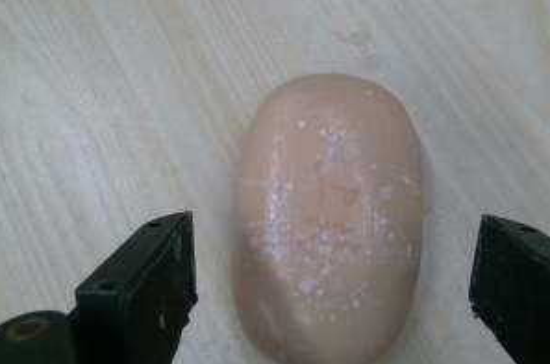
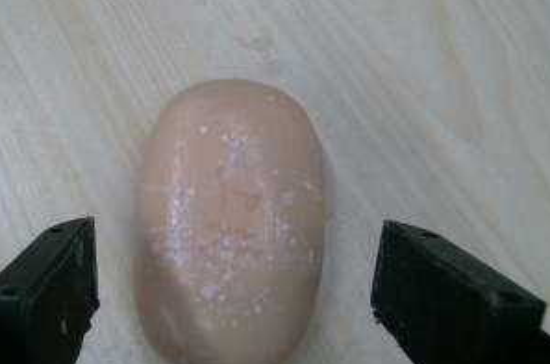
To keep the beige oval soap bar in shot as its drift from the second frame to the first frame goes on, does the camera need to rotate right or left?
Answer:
Right
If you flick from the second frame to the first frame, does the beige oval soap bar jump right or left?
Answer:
Right
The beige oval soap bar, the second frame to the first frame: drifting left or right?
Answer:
Right
